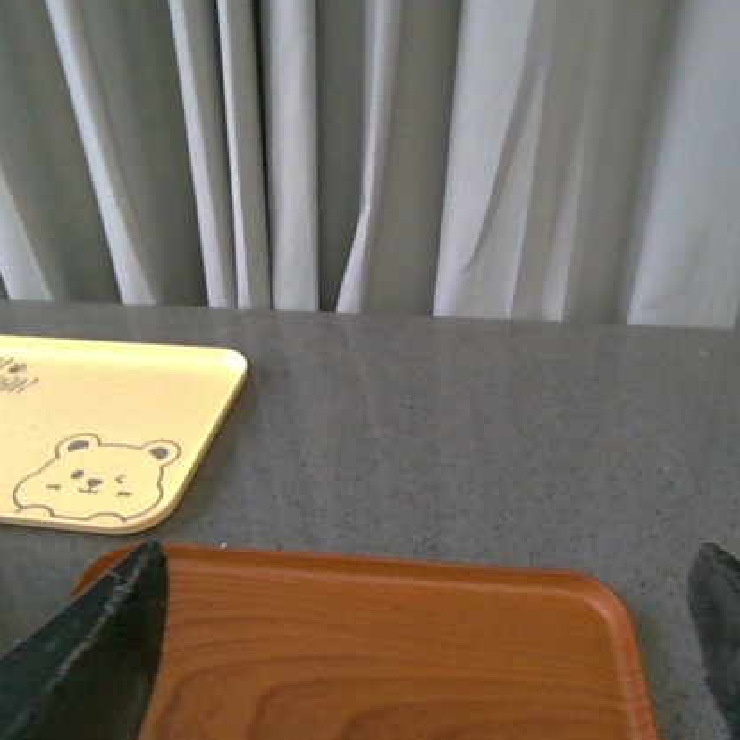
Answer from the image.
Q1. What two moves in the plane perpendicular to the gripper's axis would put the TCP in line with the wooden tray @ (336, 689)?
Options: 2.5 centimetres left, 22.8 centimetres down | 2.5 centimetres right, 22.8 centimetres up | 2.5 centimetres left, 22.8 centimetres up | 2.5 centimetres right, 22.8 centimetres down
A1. 2.5 centimetres left, 22.8 centimetres down

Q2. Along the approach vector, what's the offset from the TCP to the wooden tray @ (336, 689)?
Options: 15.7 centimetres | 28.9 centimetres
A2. 15.7 centimetres

